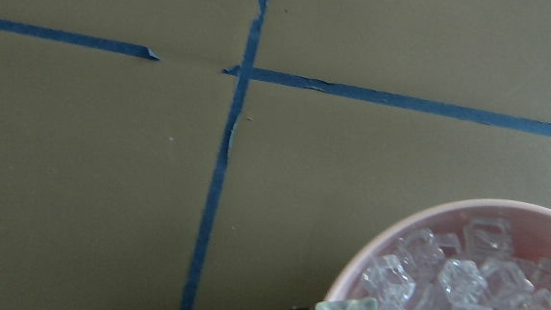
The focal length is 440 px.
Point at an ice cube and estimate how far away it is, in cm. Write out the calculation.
Location: (488, 237)
Edges: (464, 240), (511, 237)
Apparent size = sqrt((511 - 464)^2 + (240 - 237)^2) = 47 px
Actual size: about 2.8 cm
Depth = focal length * actual size / apparent size = 440 * 2.8 / 47 = 26.2 cm
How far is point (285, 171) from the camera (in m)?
0.34
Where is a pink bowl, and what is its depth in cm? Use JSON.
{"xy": [545, 232], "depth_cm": 25.3}
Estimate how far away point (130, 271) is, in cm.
33.4
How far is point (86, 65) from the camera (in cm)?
37.5
